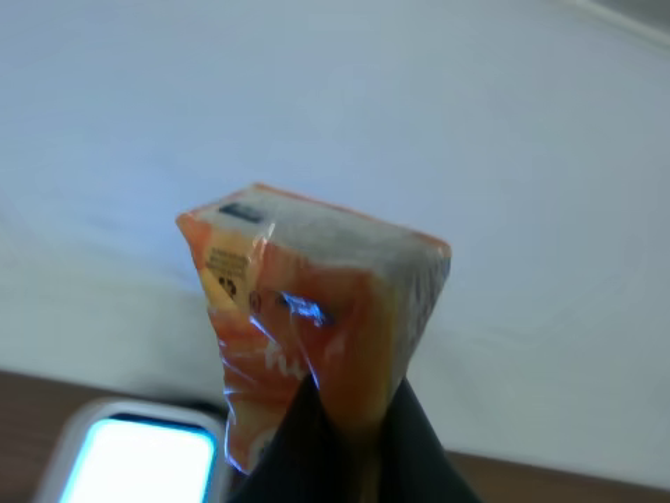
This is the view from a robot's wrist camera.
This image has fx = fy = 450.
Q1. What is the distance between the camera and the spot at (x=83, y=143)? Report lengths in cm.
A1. Looks like 21.6 centimeters.

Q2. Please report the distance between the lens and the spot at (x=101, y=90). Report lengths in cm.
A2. Around 20.8 centimeters.

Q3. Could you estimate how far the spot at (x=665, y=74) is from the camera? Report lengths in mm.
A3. That's 263 millimeters.

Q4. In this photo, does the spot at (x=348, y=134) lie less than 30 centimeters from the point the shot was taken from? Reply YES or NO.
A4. YES.

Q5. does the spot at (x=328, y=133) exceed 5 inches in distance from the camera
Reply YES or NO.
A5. YES.

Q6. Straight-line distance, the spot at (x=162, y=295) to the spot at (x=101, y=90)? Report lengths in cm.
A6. My estimate is 11.8 centimeters.

